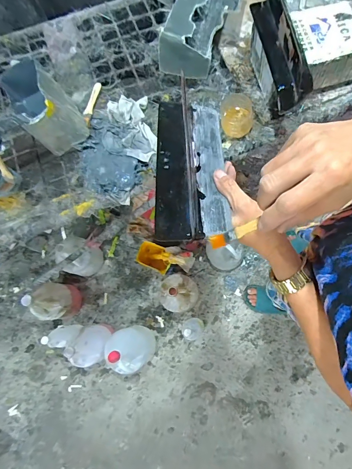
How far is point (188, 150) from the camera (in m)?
0.394
